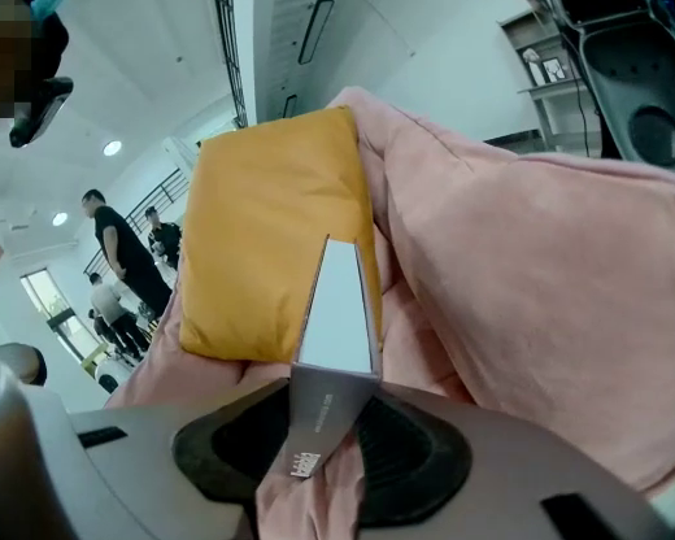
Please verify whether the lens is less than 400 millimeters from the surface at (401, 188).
yes
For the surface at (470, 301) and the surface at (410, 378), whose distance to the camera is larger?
the surface at (410, 378)
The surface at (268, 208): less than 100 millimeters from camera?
no
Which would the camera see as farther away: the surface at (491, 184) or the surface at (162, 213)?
the surface at (162, 213)
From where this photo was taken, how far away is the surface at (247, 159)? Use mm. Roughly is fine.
approx. 310 millimeters
